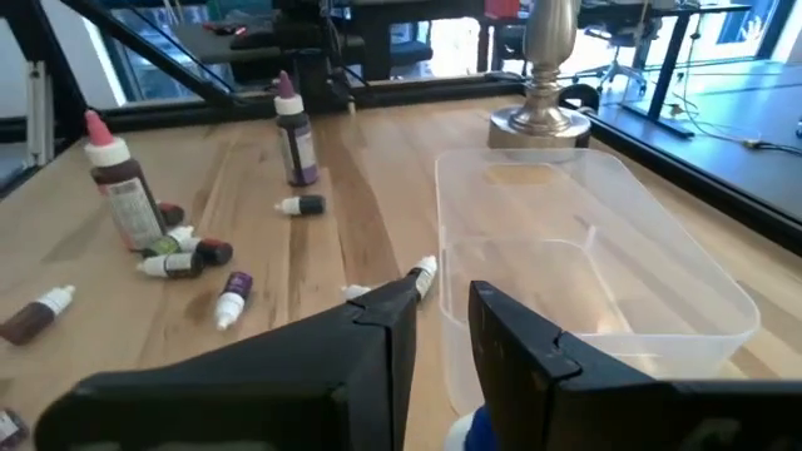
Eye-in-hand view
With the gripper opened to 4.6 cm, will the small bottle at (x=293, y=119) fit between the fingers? yep
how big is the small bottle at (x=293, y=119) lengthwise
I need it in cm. Based on the photo, the length of the small bottle at (x=293, y=119) is estimated at 11.6 cm.
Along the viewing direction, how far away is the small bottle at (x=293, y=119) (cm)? From the lens, the small bottle at (x=293, y=119) is about 41.1 cm away.
